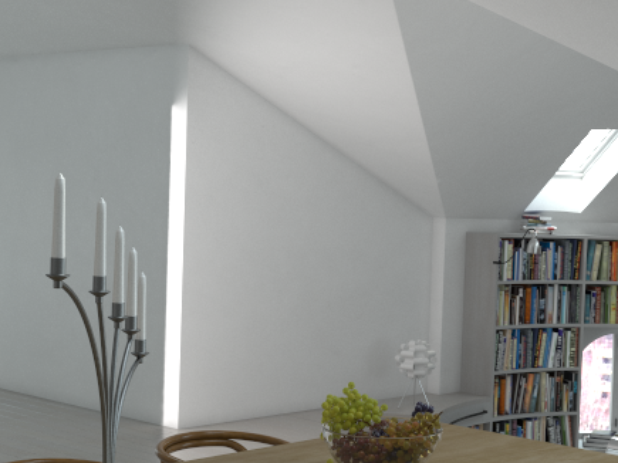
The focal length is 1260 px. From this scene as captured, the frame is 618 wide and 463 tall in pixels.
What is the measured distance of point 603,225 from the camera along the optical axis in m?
11.1

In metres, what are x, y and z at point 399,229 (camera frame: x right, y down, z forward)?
(0.74, -0.02, 10.20)

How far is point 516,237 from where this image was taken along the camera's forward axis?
1088 cm

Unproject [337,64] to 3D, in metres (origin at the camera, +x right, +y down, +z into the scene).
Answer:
(0.19, -1.07, 8.10)

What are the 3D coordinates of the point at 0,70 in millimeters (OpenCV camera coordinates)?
(-2413, -1271, 10309)

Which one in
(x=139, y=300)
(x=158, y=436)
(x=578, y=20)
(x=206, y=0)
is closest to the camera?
(x=139, y=300)

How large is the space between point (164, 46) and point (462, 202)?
9.24ft

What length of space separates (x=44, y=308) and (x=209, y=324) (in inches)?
64.9

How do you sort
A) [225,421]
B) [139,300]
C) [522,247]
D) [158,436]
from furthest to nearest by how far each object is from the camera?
[522,247], [225,421], [158,436], [139,300]

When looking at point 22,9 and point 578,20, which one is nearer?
point 578,20

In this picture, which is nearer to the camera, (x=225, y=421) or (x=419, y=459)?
(x=419, y=459)

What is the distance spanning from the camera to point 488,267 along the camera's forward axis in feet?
34.1

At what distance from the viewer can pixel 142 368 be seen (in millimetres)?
9000

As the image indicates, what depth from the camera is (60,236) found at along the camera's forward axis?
2.70 m

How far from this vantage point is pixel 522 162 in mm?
9881

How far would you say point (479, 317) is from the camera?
1047 centimetres

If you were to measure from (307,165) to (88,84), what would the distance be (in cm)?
169

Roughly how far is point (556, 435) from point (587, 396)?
54.9 feet

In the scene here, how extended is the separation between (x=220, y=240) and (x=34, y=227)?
1826mm

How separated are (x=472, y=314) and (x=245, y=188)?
8.41 ft

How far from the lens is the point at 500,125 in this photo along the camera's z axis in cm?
906

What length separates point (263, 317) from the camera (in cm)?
922

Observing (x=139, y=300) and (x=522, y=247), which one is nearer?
(x=139, y=300)
